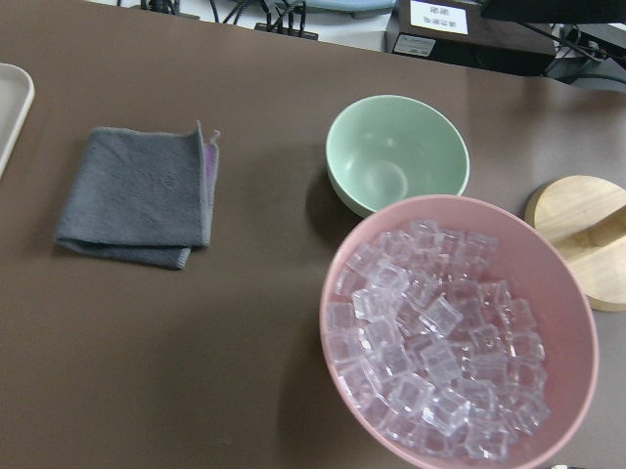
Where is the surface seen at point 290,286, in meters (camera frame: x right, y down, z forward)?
(-0.022, 0.049, 0.408)

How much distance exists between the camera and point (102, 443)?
1.106 feet

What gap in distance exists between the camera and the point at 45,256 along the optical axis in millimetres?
391

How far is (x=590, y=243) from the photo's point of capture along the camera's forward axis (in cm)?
46.0

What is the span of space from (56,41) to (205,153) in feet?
0.735

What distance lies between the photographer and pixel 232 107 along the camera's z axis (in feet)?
1.586

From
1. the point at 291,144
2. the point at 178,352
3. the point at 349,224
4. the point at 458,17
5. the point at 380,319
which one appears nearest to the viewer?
the point at 380,319

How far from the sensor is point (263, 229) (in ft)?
1.404

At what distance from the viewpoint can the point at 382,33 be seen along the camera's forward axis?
0.630 meters

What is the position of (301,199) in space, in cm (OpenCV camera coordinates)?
(-1.2, -3.3, 44.7)

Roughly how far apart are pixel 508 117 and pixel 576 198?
0.396ft

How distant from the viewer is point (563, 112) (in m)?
0.542

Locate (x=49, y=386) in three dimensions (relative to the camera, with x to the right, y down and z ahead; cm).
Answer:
(-20.5, 11.9, 34.9)

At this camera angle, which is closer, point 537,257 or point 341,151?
point 537,257

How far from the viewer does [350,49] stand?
0.542 meters

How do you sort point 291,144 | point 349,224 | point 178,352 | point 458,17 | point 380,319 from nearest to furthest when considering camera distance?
point 380,319
point 178,352
point 349,224
point 291,144
point 458,17

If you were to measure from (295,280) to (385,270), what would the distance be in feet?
0.292

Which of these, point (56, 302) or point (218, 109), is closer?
point (56, 302)

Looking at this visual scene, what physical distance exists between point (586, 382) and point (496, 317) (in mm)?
77

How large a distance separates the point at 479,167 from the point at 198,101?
31.2 cm

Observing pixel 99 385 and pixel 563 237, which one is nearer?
pixel 99 385

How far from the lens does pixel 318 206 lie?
44.6 centimetres

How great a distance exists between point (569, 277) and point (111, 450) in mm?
369
